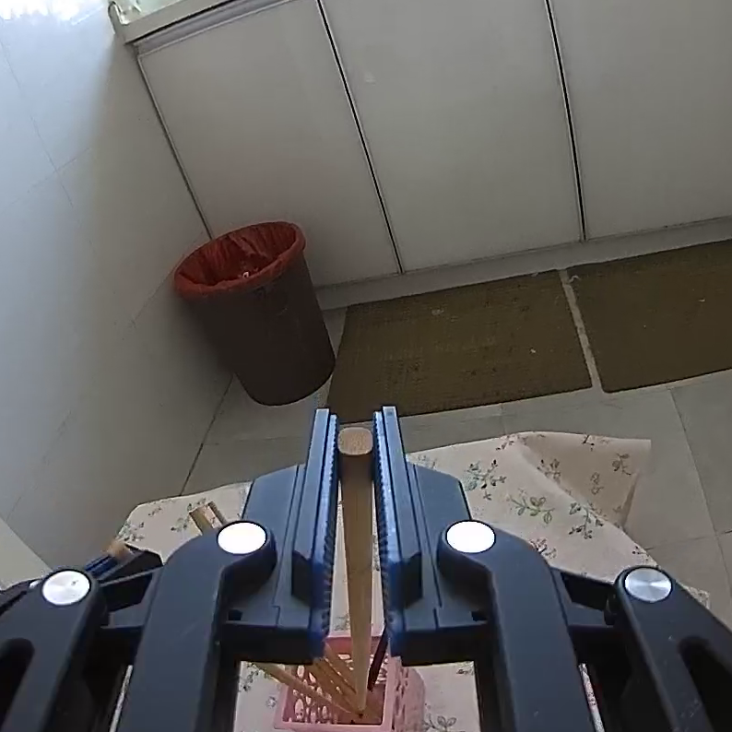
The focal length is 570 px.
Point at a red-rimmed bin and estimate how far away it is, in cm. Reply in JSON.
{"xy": [251, 293], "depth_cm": 97.0}
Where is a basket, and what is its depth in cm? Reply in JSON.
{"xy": [394, 714], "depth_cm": 27.8}
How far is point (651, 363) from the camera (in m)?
0.91
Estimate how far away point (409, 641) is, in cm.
6.5
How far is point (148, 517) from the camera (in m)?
0.60
